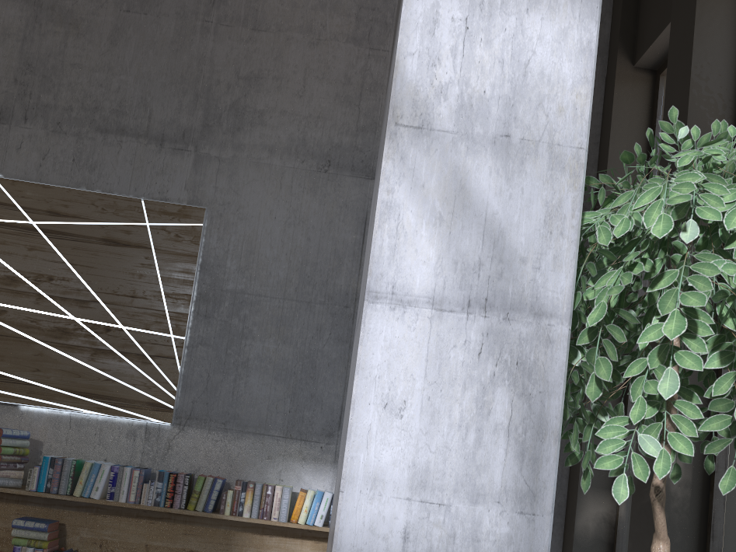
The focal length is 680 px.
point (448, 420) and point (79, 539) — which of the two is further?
point (79, 539)

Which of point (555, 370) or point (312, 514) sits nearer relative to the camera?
point (555, 370)

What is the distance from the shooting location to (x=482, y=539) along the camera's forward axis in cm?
122

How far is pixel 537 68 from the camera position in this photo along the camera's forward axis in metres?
1.45

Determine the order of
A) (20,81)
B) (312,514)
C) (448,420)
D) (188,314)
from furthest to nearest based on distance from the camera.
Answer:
(20,81) > (188,314) > (312,514) > (448,420)

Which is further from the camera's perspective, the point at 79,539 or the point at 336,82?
the point at 336,82

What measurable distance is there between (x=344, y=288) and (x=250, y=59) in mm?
1801

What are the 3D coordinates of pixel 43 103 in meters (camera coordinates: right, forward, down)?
(-2.27, 4.99, -1.20)

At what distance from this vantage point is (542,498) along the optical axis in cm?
124

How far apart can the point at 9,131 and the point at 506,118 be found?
178 inches

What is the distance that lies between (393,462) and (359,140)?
4.05 m

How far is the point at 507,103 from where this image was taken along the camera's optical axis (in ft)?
4.69

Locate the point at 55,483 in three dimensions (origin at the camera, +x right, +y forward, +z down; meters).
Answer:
(-1.94, 4.08, 1.28)

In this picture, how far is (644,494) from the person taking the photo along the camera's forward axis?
11.5 ft

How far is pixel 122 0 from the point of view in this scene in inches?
205

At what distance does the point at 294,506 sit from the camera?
442 cm

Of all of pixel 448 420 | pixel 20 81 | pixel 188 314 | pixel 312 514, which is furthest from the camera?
pixel 20 81

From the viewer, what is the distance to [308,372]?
465 centimetres

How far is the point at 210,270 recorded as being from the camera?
4.78 meters

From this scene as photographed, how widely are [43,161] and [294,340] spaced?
84.5 inches

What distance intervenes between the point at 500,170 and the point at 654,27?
13.7 ft

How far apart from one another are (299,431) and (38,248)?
217 centimetres

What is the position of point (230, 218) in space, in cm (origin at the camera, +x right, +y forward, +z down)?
(-96, 487, -39)
